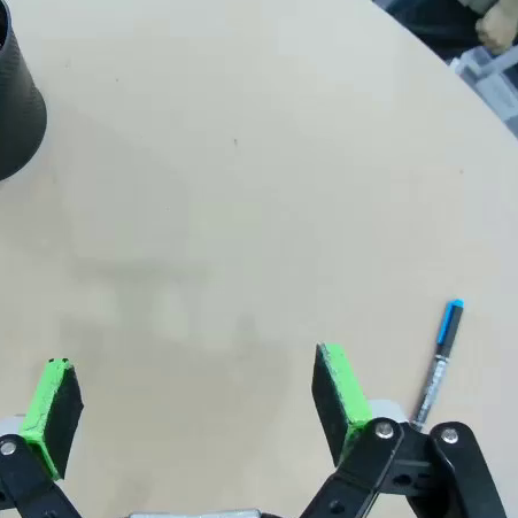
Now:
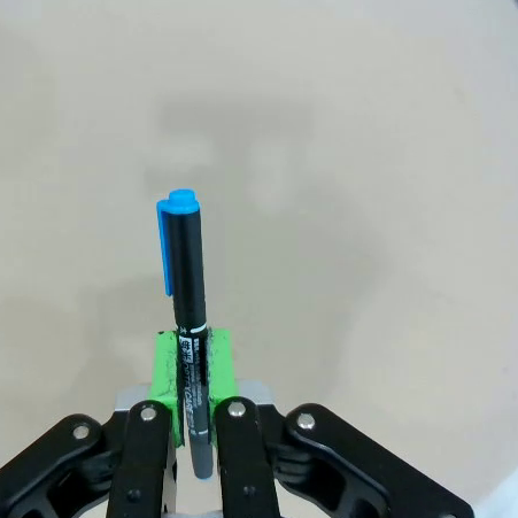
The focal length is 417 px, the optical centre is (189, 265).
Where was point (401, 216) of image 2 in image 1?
[444, 265]
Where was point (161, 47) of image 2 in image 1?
[271, 162]
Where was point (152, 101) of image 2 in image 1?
[271, 205]
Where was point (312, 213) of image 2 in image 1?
[392, 275]
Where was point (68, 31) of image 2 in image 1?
[194, 149]
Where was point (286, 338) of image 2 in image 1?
[391, 379]
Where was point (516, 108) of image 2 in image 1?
[493, 168]
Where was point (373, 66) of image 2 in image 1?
[406, 160]
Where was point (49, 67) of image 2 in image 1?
[183, 180]
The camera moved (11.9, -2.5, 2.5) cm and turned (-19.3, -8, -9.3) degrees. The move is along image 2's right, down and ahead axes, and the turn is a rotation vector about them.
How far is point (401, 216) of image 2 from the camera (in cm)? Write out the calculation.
In image 1: (444, 265)
Lens distortion: too large to triangulate
Estimated depth ≈ 21.7 cm
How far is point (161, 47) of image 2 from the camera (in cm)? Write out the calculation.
In image 1: (271, 162)
Lens distortion: too large to triangulate
Estimated depth ≈ 19.2 cm
